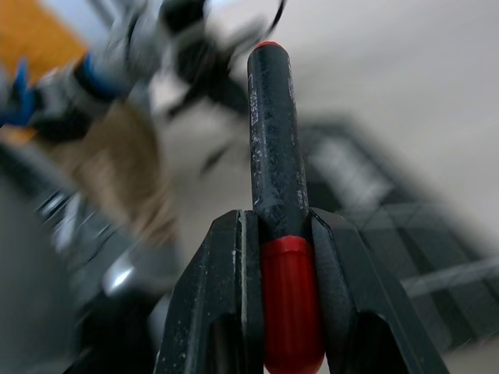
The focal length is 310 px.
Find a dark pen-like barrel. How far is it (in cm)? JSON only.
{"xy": [293, 333], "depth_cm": 6.5}
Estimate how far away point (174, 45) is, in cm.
27.9
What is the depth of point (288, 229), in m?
0.080
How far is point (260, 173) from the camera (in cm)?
9.6
